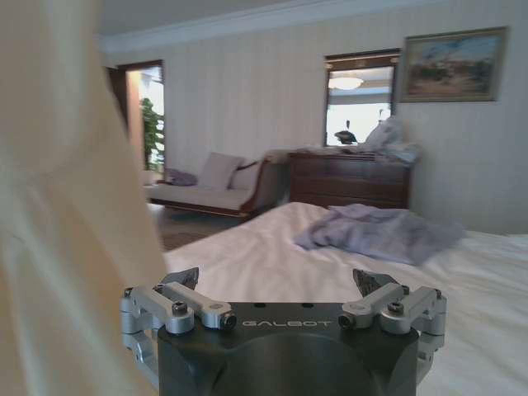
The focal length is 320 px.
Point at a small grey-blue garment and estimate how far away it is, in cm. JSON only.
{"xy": [384, 234], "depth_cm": 105.1}
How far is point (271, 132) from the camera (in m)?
3.834
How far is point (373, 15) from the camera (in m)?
3.142
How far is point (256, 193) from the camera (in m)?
3.205
